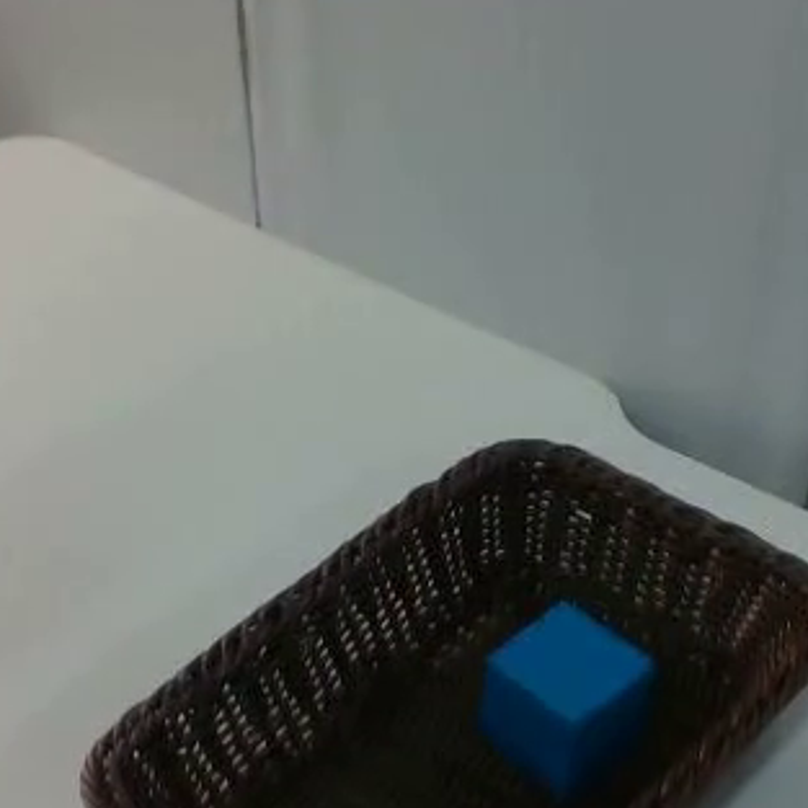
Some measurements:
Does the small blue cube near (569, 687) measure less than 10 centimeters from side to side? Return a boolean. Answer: true
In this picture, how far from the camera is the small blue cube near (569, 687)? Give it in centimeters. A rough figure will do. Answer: About 63 centimeters.
